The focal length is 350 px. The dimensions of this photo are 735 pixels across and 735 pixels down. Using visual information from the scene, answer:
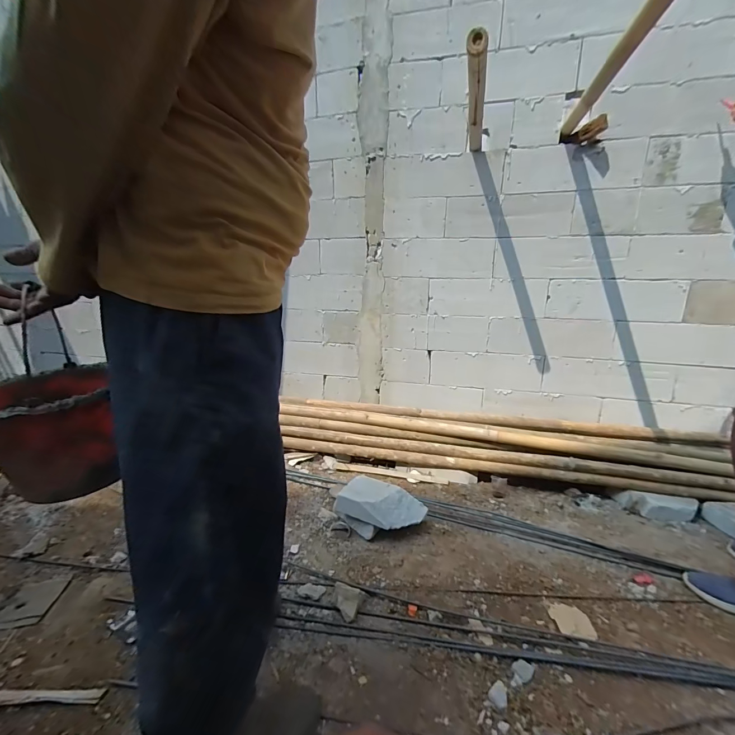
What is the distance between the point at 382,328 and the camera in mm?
2073

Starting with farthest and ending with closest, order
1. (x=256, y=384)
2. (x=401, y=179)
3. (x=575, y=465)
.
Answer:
(x=401, y=179), (x=575, y=465), (x=256, y=384)

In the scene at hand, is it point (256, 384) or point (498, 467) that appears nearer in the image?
point (256, 384)

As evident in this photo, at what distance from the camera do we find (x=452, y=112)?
1786 mm

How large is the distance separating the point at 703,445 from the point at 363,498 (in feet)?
5.58

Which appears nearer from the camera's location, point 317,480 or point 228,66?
point 228,66

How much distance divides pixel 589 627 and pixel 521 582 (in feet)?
0.67

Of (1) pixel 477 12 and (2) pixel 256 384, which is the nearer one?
(2) pixel 256 384

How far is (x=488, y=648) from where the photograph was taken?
95.2 centimetres

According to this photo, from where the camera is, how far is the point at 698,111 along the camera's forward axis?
5.007ft

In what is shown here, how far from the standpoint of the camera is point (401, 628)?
1.00 metres

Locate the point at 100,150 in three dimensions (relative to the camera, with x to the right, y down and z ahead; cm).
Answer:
(-30.5, -24.8, 39.9)

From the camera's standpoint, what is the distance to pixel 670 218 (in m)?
1.62

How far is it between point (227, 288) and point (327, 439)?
1.58m

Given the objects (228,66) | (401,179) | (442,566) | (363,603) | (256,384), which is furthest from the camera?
(401,179)

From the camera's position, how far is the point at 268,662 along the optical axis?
0.93 meters

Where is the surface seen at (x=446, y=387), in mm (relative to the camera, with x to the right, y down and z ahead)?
(462, 119, 2043)

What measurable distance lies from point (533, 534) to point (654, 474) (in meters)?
0.69

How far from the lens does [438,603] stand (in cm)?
108.9

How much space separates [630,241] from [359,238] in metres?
1.36

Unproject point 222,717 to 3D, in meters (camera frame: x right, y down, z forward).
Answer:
(-0.266, 0.645, 0.644)

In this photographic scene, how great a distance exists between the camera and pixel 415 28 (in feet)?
5.92

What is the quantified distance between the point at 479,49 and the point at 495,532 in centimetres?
169.8
